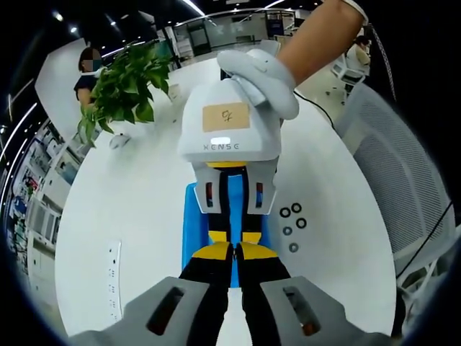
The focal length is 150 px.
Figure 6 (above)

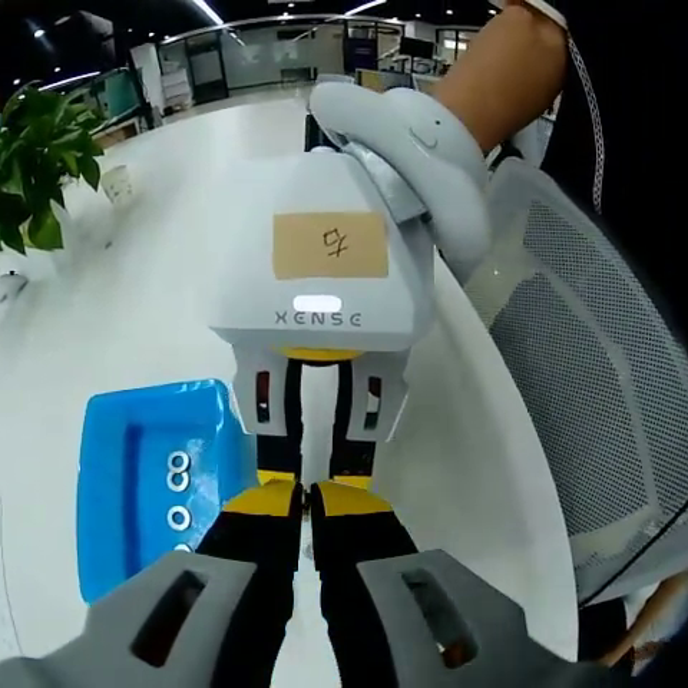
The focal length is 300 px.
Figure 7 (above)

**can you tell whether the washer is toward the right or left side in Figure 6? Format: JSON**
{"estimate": "right"}

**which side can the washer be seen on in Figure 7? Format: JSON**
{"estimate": "left"}

